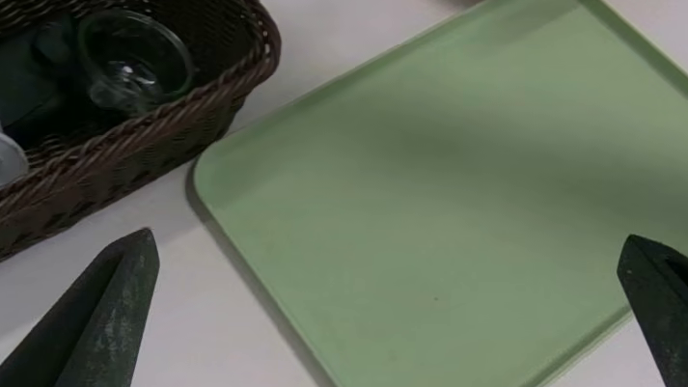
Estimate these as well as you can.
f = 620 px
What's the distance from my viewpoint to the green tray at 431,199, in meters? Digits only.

0.449

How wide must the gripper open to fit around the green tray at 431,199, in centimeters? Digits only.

27.0

